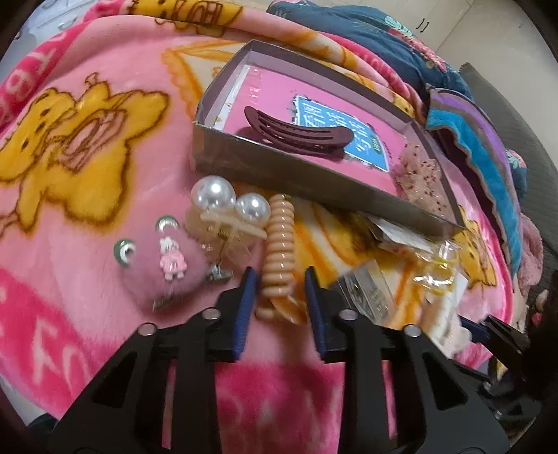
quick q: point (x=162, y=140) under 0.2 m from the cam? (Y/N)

Y

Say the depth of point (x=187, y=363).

The camera is 0.052 m from point (x=187, y=363).

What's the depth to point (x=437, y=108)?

It's about 0.292 m away.

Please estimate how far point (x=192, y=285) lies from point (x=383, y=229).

About 0.136 m.

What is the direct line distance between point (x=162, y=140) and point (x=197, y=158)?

I get 0.048 m.

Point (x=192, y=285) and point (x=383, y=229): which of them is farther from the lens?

point (x=383, y=229)

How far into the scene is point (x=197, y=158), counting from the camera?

Close to 0.128 m.

